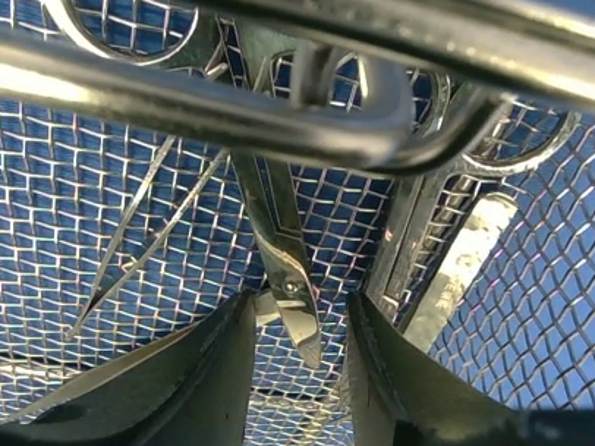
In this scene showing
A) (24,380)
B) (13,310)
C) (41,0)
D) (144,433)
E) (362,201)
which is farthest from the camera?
(24,380)

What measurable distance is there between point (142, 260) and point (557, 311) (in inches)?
3.75

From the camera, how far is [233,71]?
4.17 inches

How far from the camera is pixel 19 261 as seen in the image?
0.146 meters

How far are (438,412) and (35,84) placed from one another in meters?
0.059

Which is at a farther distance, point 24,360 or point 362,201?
point 24,360

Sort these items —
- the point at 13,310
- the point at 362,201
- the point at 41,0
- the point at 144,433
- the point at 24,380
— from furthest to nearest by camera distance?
the point at 24,380 → the point at 13,310 → the point at 362,201 → the point at 41,0 → the point at 144,433

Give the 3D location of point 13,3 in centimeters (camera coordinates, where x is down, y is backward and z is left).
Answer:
(-3.7, -9.9, 4.8)

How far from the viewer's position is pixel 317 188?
0.126 metres

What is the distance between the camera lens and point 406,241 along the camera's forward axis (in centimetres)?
13.5

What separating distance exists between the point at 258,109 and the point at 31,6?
0.253 feet

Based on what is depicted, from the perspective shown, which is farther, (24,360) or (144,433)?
(24,360)

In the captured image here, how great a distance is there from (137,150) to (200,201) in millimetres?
18

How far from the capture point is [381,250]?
13.7cm

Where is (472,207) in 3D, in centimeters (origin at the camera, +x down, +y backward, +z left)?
(-0.3, -13.0, -4.0)

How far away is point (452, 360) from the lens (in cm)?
14.9

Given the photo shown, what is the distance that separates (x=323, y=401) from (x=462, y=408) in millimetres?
127

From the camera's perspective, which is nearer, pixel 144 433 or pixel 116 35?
pixel 144 433

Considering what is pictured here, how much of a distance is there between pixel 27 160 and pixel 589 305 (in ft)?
0.383

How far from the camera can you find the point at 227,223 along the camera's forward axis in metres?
0.135

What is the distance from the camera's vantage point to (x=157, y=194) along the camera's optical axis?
129 millimetres

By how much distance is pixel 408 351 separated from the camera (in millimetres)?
98

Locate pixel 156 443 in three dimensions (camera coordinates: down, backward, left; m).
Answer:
(0.023, -0.061, 0.015)
